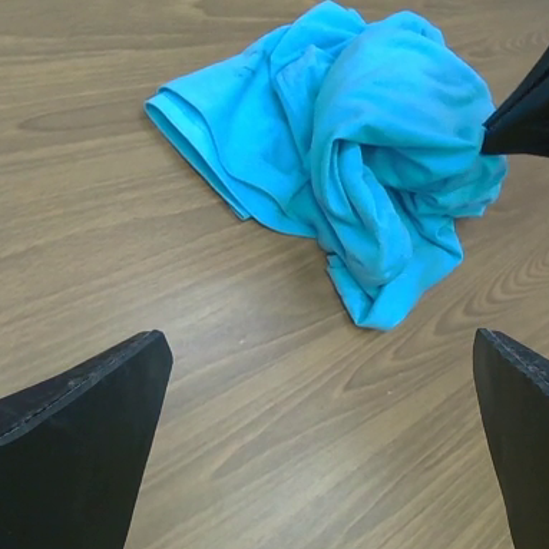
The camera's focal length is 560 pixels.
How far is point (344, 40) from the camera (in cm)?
41.4
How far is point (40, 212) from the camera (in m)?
0.29
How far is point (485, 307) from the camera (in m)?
0.45
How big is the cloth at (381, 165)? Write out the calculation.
Real size ≈ 20.5 cm
Opposite edges: (257, 42), (459, 243)
Apparent size = √((459 - 257)² + (243 - 42)²) = 285 px
